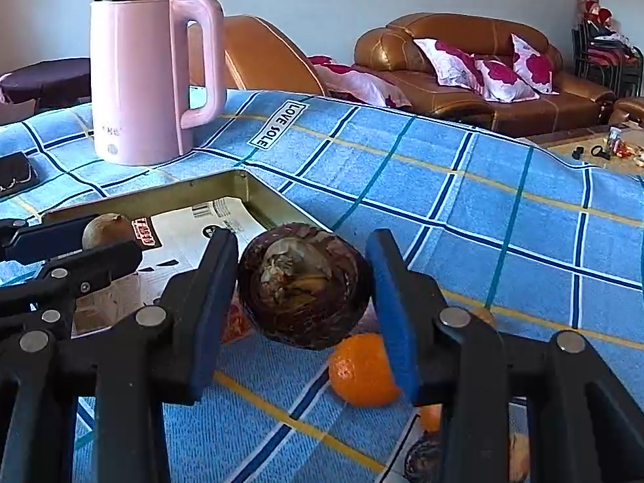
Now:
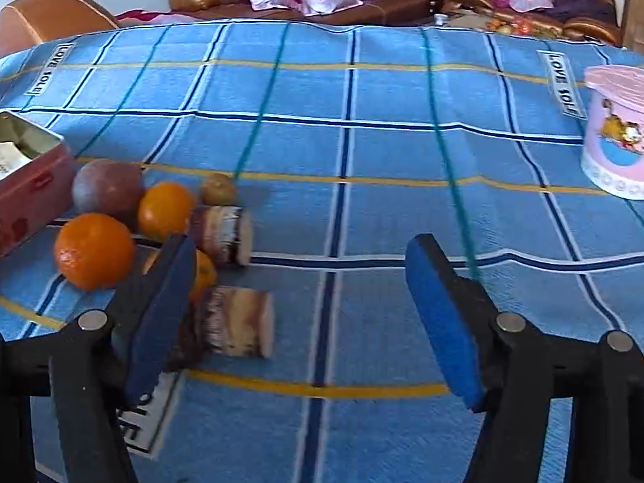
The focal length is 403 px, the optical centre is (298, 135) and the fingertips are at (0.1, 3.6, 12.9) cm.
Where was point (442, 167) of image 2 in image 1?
out of view
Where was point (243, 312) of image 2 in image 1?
[520, 456]
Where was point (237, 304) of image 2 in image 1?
[516, 448]
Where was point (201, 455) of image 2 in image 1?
out of view
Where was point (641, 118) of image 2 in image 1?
out of view
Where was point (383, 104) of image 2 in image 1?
[606, 255]
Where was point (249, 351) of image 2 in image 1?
out of view
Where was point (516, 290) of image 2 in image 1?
out of view
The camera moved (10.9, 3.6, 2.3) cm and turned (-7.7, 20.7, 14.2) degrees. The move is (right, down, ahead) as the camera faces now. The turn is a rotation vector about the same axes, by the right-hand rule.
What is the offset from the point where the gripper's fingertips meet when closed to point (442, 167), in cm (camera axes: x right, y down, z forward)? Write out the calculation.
Match in image 1: out of view, so can't triangulate
Depth by eye ≈ 28.7 cm
Right of the camera ≈ 10.8 cm
Down from the camera ≈ 2.4 cm
From the fingertips = (right, down, depth) − fingertips = (10.8, 2.4, 28.7) − (0.1, 3.6, 12.9) = (10.7, -1.2, 15.8) cm
Between the fingers? no
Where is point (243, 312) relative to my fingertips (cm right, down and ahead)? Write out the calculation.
Match in image 1: (520, 456)
Lens distortion: too large to triangulate
Depth by eye ≈ 15.6 cm
Right of the camera ≈ -2.3 cm
Down from the camera ≈ 7.4 cm
From the fingertips = (right, down, depth) − fingertips = (-2.3, 7.4, 15.6) − (0.1, 3.6, 12.9) = (-2.4, 3.8, 2.7) cm
Between the fingers? no
